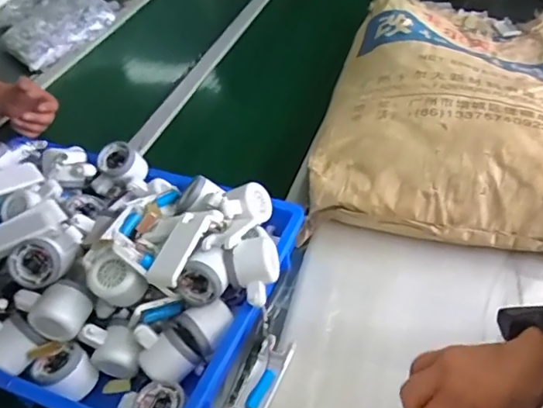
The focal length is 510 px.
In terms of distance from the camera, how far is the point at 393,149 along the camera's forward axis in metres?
0.736

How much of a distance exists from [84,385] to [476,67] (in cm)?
76.2

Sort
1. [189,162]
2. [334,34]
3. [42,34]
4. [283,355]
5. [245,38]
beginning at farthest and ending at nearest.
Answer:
[189,162] → [245,38] → [334,34] → [42,34] → [283,355]

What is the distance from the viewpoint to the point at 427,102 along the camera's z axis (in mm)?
783

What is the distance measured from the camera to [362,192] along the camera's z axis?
731 millimetres

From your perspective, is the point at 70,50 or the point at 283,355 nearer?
the point at 283,355

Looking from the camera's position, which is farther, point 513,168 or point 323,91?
point 323,91

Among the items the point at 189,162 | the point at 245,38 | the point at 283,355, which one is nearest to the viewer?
the point at 283,355

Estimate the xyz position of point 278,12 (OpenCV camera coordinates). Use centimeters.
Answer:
(2.8, -72.1, 192.8)

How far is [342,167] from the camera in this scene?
0.760 metres

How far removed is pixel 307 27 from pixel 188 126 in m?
0.718

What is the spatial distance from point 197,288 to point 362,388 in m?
0.245

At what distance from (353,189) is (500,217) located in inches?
8.15

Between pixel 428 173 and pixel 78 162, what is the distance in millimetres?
512

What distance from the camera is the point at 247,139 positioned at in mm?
2335

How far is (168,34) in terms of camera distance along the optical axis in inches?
87.24

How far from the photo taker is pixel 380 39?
0.969 metres

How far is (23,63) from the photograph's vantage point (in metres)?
1.242

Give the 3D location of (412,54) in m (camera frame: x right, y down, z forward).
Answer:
(0.248, -0.262, 0.879)

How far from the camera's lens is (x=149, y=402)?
57.8 cm

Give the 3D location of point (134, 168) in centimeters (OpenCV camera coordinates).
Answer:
(-20.5, -5.3, 78.8)

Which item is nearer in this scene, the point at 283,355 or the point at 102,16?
the point at 283,355

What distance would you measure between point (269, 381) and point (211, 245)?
179 mm
